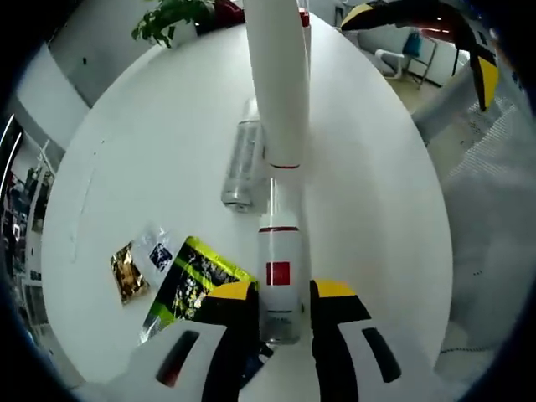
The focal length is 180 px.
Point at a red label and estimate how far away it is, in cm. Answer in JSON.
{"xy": [278, 271], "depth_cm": 10.3}
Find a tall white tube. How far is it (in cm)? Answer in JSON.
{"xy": [278, 56], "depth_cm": 5.0}
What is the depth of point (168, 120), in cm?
22.4
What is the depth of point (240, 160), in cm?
14.4
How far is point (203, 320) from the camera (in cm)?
6.2
